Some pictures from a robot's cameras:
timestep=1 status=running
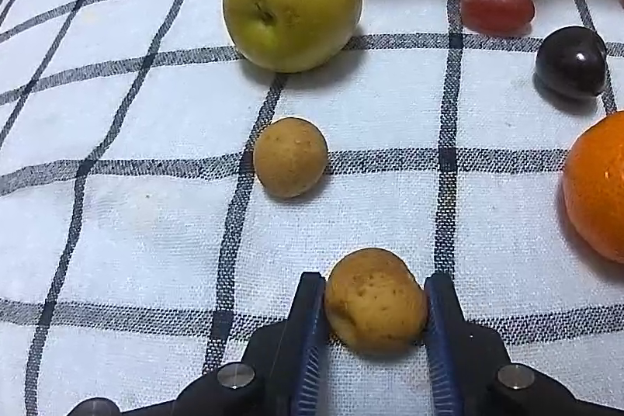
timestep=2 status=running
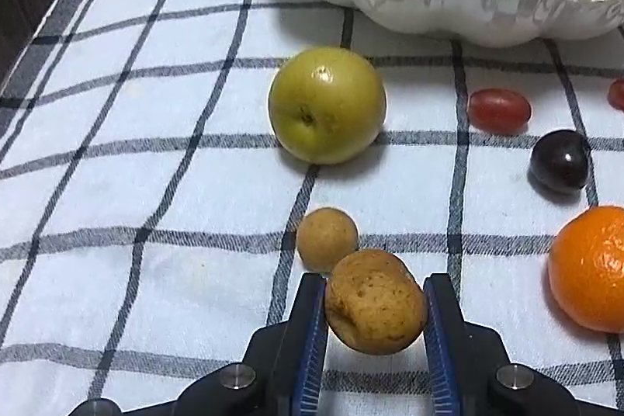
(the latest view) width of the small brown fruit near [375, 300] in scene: 2.3cm
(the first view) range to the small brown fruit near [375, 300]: 10.2cm
